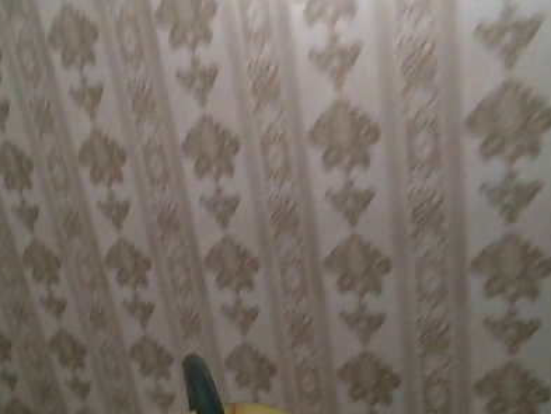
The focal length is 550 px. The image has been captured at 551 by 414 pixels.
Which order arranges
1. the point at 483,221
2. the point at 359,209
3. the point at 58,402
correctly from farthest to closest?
the point at 58,402, the point at 359,209, the point at 483,221

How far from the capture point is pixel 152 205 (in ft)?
2.045

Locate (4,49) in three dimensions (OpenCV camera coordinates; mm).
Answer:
(-316, -184, 617)

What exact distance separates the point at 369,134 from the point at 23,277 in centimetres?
51.3

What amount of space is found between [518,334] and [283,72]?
0.333 meters

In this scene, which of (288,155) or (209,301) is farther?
(209,301)

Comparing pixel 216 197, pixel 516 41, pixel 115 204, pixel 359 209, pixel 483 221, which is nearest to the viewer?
pixel 516 41

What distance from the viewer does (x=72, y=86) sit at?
605 millimetres

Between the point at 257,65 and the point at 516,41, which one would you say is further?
the point at 257,65

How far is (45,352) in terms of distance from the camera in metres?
0.768

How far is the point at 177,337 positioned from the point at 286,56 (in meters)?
0.367

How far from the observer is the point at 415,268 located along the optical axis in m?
0.547

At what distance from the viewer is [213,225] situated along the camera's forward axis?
0.605 meters

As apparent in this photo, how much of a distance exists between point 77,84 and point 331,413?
47.5cm

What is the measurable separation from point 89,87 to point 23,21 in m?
0.107

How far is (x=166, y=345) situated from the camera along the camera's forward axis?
0.687m

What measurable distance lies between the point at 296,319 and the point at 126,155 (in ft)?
0.870

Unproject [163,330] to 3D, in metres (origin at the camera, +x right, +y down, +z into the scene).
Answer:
(-0.142, 0.156, 0.679)

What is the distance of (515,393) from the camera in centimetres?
55.4

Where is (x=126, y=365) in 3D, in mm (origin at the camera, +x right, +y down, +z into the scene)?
(-202, 215, 722)

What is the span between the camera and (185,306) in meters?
0.655

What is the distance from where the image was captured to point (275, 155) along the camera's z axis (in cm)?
55.5

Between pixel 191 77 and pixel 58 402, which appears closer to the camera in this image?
pixel 191 77
